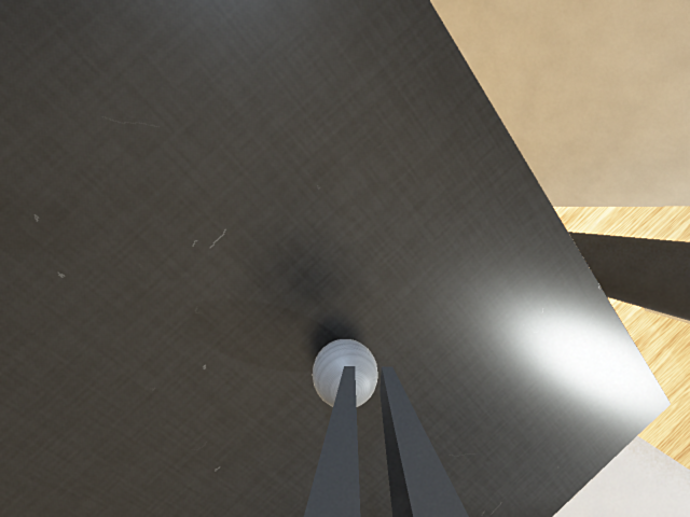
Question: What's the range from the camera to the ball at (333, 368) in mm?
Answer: 167

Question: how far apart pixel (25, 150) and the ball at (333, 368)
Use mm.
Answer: 206

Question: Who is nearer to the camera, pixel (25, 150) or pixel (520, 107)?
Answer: pixel (25, 150)

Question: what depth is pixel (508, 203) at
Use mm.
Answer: 209

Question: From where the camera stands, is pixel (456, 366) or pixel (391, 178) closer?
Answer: pixel (391, 178)

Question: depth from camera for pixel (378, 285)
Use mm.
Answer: 202

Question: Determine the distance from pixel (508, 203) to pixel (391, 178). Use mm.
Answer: 93

